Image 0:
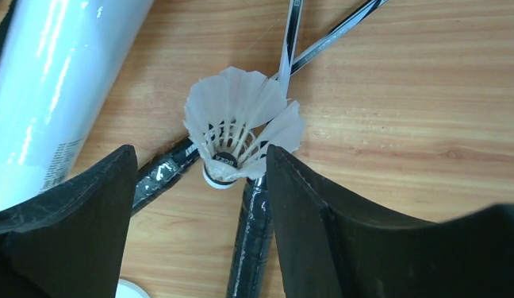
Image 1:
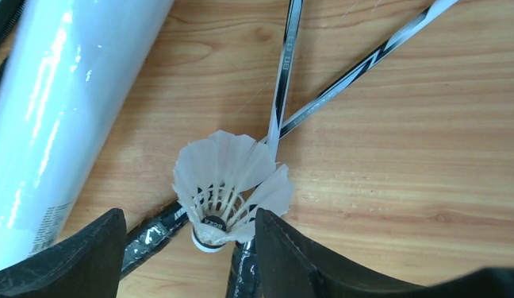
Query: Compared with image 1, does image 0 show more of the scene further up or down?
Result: Down.
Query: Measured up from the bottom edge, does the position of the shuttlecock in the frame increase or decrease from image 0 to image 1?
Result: Decrease.
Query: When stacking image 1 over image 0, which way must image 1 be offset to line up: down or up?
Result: Up.
